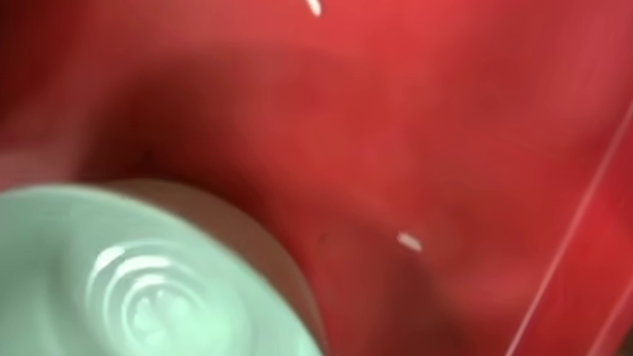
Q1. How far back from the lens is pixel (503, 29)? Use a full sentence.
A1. In this image, the depth of pixel (503, 29) is roughly 138 mm.

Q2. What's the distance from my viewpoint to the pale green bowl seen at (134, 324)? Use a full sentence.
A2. From the lens, the pale green bowl seen at (134, 324) is about 168 mm away.

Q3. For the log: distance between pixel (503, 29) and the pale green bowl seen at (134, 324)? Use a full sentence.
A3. The pale green bowl seen at (134, 324) lies at a distance from pixel (503, 29) of about 132 mm.

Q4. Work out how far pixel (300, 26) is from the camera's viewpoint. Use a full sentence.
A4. The photo places pixel (300, 26) at a depth of 143 mm.

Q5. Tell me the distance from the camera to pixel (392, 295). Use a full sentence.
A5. Pixel (392, 295) sits 160 mm from the camera.

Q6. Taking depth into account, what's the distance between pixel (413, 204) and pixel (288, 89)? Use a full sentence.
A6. The 3D distance between pixel (413, 204) and pixel (288, 89) comes to 45 mm.

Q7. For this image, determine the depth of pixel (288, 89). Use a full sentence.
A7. From the viewpoint of this photo, pixel (288, 89) is 147 mm away.

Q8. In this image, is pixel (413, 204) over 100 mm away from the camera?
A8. Yes.

